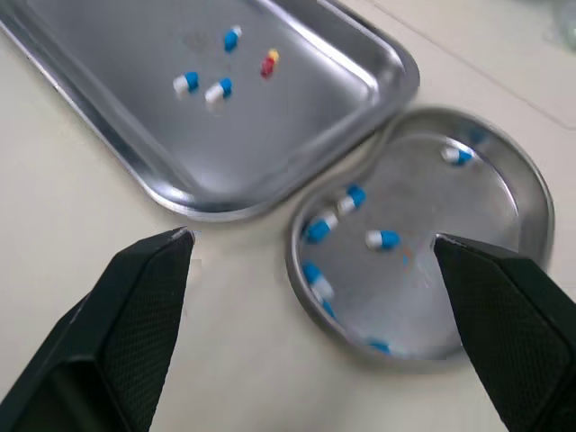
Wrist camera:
1. Depth estimate for pixel (473, 95), please. (Unit: cm)
approx. 27.1 cm
2. Assess if pixel (347, 266) is at a larger distance from the camera than pixel (181, 230). (yes/no)
yes
3. Estimate the distance that separates pixel (473, 95) and pixel (191, 165). (Unit: cm)
approx. 22.4 cm
4. Find out if pixel (451, 197) is farther than 40 cm from the camera
(yes/no)
no
5. How far does pixel (233, 253) sit from pixel (347, 266) in cm?
approx. 5.9 cm
